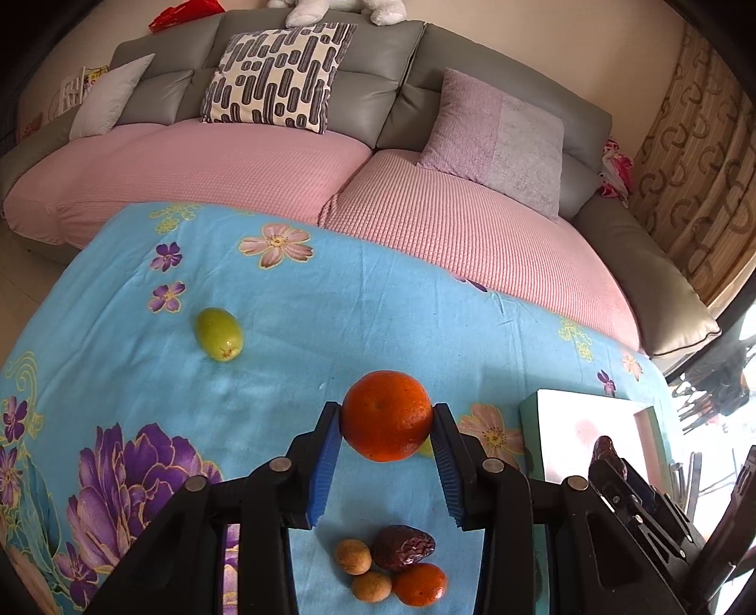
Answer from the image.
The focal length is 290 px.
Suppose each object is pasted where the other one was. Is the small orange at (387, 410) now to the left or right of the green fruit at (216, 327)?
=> left
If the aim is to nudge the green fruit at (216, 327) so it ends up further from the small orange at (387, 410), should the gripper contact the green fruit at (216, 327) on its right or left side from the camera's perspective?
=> right
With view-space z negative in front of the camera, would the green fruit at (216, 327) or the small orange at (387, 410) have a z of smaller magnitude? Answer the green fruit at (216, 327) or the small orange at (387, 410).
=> the small orange
